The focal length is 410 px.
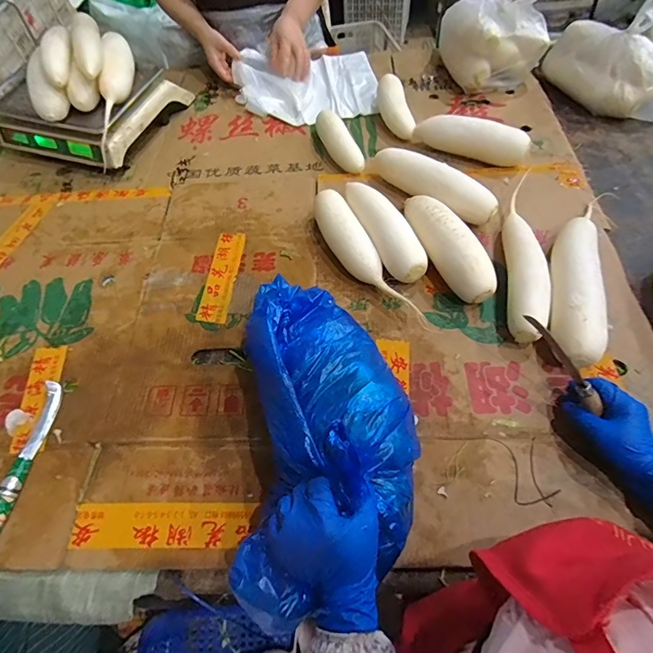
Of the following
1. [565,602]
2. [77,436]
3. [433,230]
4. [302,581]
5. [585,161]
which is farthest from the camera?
[585,161]

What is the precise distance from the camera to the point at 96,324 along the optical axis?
0.674m

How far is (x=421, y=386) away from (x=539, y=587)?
1.018 ft

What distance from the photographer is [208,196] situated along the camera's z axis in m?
0.820

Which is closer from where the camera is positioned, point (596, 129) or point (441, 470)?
point (441, 470)

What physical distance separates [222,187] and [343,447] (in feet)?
2.136

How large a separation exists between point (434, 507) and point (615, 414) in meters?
0.241

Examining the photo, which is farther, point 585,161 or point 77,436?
point 585,161

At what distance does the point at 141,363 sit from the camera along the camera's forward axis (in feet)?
2.062

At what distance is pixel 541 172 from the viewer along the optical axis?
0.786 metres

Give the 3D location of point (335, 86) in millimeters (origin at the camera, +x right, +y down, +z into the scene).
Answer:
(22, -575, 985)

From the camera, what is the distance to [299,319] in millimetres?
546

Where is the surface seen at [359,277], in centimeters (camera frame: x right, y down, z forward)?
(5.4, -7.9, 66.6)

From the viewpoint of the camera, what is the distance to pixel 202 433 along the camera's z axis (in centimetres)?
56.5

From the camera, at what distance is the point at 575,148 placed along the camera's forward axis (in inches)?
33.54

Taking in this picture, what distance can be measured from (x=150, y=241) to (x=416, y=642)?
28.27 inches

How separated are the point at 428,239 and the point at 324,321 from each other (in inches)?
9.52

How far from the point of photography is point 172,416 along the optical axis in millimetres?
578

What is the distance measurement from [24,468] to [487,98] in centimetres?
111.8

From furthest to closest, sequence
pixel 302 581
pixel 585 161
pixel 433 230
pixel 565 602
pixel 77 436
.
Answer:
pixel 585 161, pixel 433 230, pixel 77 436, pixel 302 581, pixel 565 602

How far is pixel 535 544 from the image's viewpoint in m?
0.346

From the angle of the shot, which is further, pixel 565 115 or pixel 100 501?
pixel 565 115

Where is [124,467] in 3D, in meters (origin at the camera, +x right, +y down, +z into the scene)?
(-0.264, 0.185, 0.537)
